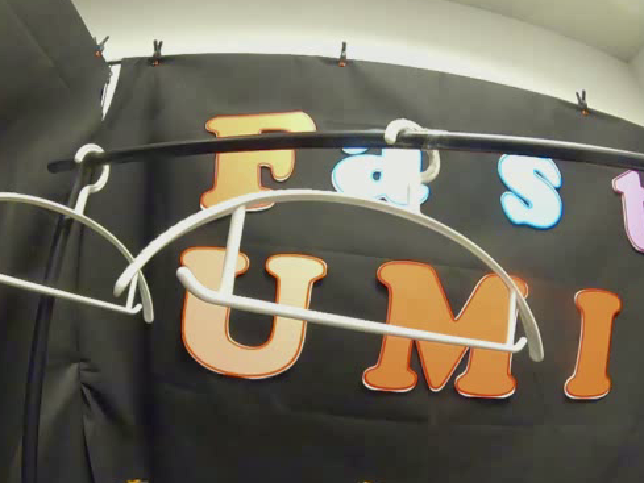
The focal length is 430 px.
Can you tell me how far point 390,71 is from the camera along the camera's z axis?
3.553ft

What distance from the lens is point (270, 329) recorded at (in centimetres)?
86.2

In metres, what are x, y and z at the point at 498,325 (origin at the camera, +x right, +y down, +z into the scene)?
(0.387, 0.192, 0.839)

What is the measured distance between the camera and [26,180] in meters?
0.675

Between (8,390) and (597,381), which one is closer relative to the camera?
(8,390)

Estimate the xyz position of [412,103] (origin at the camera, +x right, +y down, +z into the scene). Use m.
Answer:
(0.246, -0.415, 1.043)

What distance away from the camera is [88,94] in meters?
0.893

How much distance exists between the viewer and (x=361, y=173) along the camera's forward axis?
0.958 meters

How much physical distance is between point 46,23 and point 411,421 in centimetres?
126.6

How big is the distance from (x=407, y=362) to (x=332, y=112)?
69.2 cm

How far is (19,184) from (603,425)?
4.476ft

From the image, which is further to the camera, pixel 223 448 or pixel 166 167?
pixel 166 167

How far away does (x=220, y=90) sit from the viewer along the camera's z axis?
3.428ft

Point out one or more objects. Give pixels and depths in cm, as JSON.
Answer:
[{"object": "rail", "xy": [605, 154], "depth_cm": 29.6}]

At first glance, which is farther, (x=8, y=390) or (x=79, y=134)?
(x=79, y=134)

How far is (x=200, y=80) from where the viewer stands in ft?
3.465

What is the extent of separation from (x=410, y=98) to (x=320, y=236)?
19.91 inches

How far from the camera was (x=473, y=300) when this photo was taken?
2.827 ft
